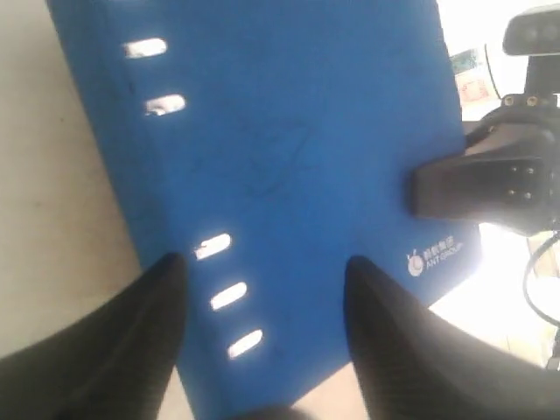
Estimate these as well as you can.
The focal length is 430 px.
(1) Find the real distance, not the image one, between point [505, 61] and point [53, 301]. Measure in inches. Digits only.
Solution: 17.2
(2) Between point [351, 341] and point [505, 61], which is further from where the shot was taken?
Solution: point [505, 61]
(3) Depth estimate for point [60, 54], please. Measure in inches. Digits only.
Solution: 8.3
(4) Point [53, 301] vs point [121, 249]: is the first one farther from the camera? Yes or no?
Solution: no
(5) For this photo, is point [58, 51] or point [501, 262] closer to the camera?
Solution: point [58, 51]
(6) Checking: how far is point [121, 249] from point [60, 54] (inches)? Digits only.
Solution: 3.9
